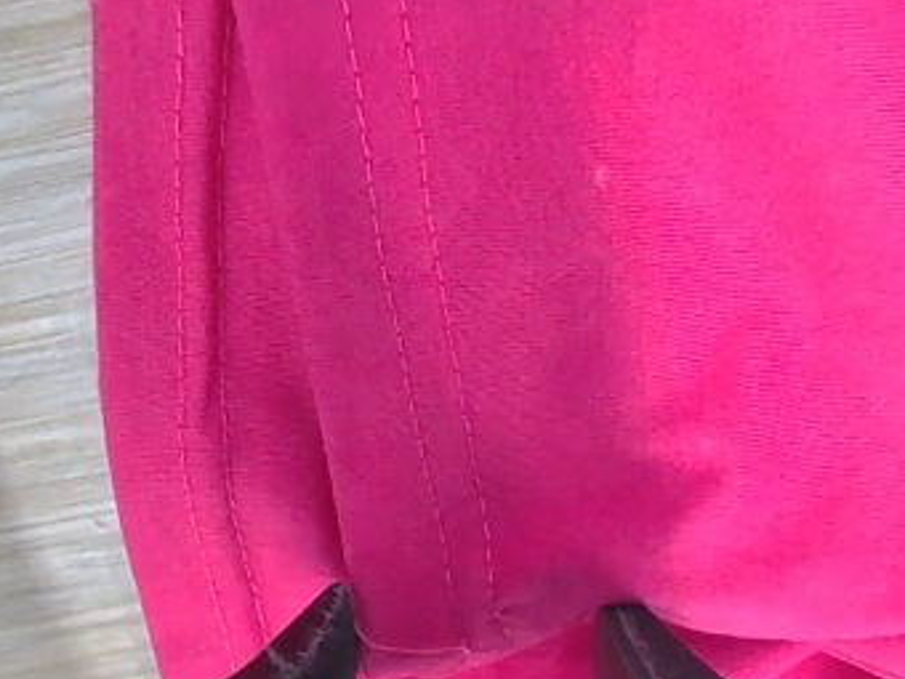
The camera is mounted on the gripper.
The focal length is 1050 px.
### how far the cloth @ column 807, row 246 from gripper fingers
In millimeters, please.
66 mm

